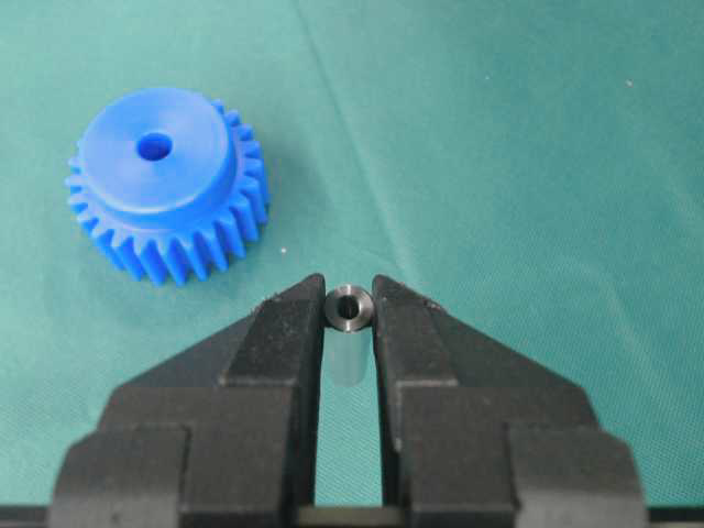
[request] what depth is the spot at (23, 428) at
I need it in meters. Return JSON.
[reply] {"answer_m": 0.272}
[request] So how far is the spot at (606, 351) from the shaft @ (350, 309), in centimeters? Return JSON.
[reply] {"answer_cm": 17.3}
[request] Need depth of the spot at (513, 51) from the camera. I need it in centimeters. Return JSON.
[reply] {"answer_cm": 35.4}
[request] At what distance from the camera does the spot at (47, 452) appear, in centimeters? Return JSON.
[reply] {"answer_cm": 26.8}
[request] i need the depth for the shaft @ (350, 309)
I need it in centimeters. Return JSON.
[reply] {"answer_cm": 14.6}
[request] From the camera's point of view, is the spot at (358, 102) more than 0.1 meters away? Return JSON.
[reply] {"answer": true}
